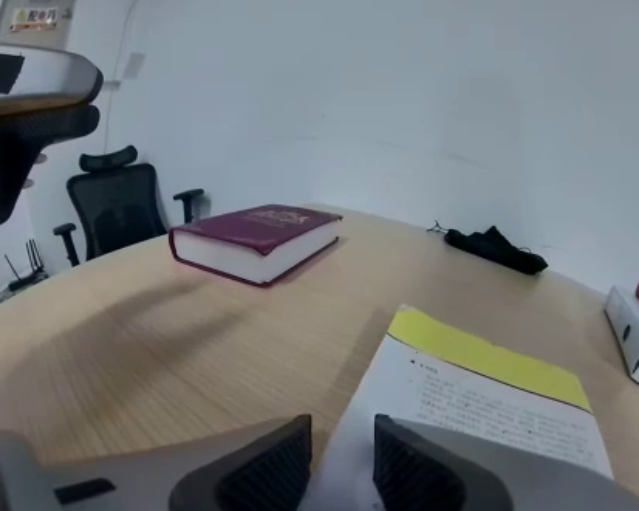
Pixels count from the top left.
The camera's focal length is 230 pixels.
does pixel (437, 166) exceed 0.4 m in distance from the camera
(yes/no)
Yes

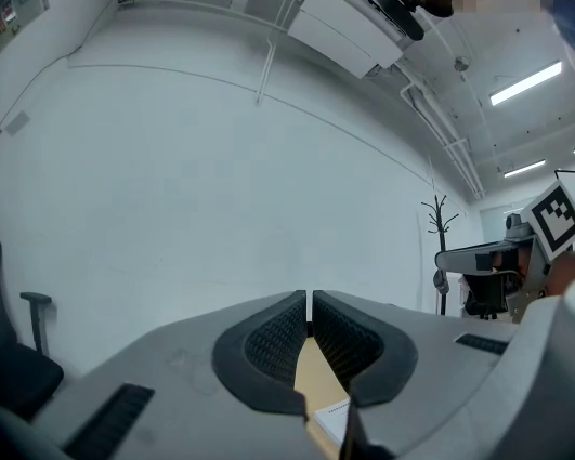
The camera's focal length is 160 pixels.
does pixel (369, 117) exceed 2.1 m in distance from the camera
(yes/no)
No

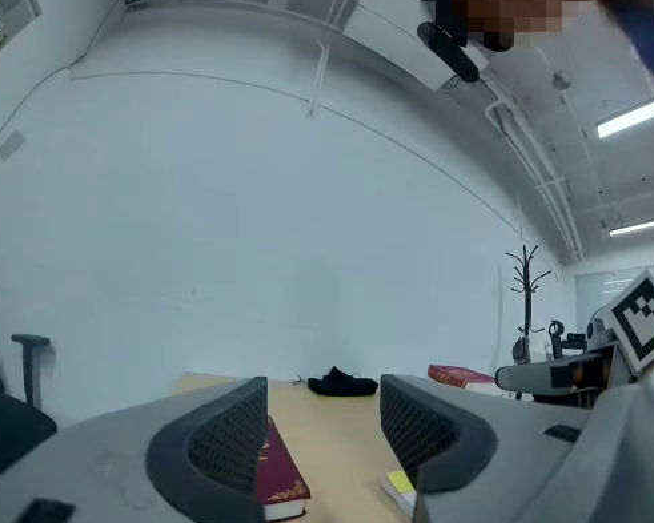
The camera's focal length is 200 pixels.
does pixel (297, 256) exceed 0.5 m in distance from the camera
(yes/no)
Yes

